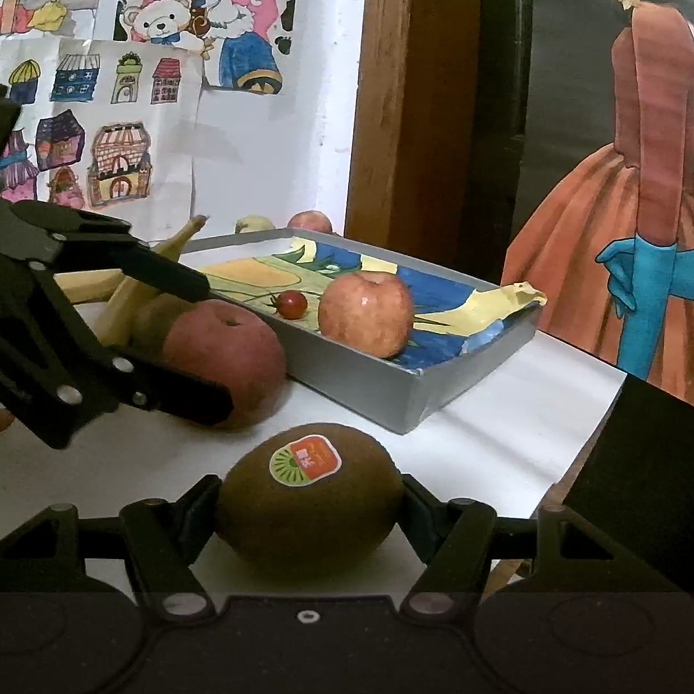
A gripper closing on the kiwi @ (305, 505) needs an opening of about 5 cm.
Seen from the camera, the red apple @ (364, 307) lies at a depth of 26 cm.
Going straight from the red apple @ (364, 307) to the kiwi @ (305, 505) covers 18 cm.
